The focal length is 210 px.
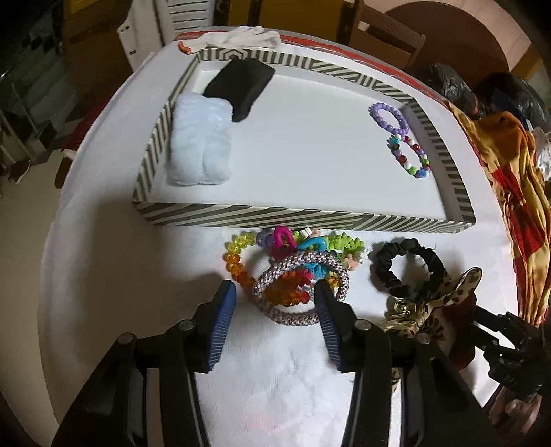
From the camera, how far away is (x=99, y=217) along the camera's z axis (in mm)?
128

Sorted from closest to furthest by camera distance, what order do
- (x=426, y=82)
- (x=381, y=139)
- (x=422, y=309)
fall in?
(x=422, y=309) → (x=381, y=139) → (x=426, y=82)

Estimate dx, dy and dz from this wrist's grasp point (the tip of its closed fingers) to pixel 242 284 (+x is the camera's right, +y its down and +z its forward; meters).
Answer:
(-0.022, 0.001, 0.004)

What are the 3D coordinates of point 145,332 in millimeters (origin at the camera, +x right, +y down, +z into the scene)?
(-88, 69, 111)

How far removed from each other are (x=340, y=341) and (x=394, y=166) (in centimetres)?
21.1

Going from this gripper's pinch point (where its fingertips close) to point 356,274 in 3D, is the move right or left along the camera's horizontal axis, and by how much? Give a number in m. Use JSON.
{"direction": "right", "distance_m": 0.063}

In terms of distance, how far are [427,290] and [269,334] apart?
0.430ft

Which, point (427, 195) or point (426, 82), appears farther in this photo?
point (426, 82)

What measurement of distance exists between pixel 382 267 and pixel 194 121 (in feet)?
0.60

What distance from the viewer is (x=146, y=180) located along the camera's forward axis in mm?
119

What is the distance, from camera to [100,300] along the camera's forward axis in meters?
0.11

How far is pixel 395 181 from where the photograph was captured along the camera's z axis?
0.20 m

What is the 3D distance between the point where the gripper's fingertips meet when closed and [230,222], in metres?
0.05

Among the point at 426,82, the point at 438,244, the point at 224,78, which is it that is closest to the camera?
the point at 224,78

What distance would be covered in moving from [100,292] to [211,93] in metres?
0.20

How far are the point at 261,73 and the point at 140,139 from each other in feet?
0.48

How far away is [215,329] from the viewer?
0.08 meters

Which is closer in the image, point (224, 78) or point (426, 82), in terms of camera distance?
point (224, 78)

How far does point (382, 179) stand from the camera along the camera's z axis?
19.6 cm

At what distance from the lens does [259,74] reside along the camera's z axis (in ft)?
0.61

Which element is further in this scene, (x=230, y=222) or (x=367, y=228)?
(x=367, y=228)

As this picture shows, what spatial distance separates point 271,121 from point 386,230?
0.15 metres

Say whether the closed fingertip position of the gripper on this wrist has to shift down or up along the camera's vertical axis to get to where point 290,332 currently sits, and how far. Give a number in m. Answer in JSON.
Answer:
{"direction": "down", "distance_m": 0.034}

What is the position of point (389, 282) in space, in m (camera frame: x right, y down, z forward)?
(0.089, 0.041, 0.146)

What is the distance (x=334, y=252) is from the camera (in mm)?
136

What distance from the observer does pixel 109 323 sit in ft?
0.35

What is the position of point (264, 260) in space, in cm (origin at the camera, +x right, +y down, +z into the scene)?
(-0.8, 2.0, 14.4)
